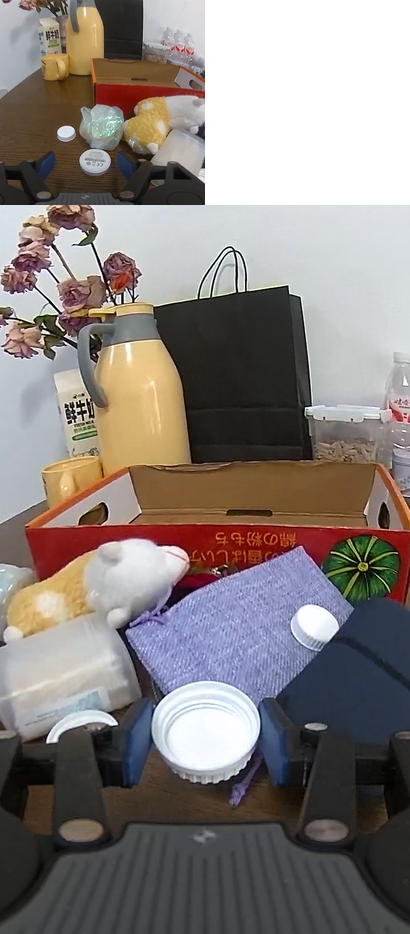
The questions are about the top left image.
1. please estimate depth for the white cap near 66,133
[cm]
22.1 centimeters
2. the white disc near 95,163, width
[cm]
4.0 centimeters
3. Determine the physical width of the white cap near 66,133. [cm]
3.0 centimeters
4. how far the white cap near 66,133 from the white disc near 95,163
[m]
0.072 meters
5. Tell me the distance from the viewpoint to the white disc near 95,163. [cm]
17.3 centimeters
